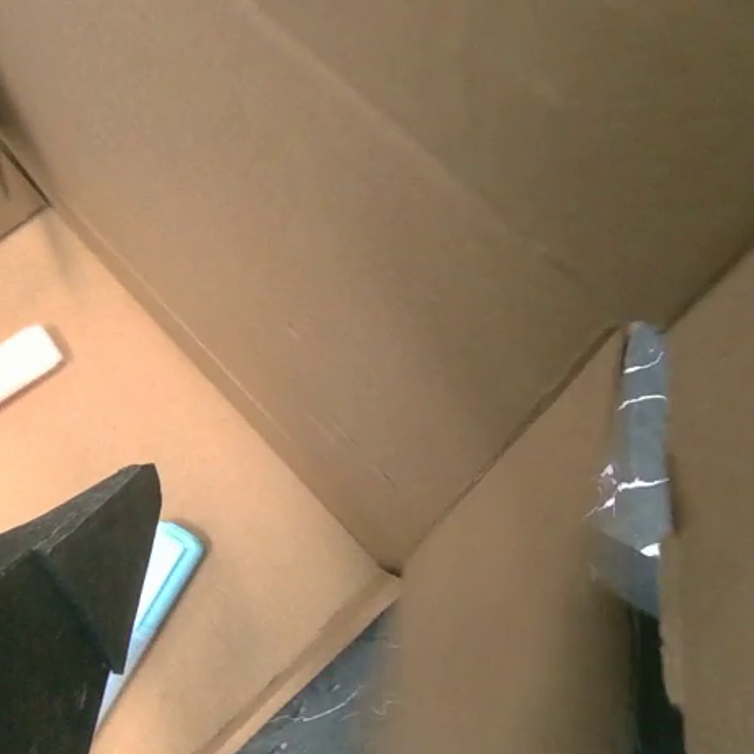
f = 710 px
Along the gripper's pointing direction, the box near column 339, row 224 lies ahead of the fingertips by 24 mm.
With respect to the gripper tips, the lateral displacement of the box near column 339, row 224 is 7 mm to the right.
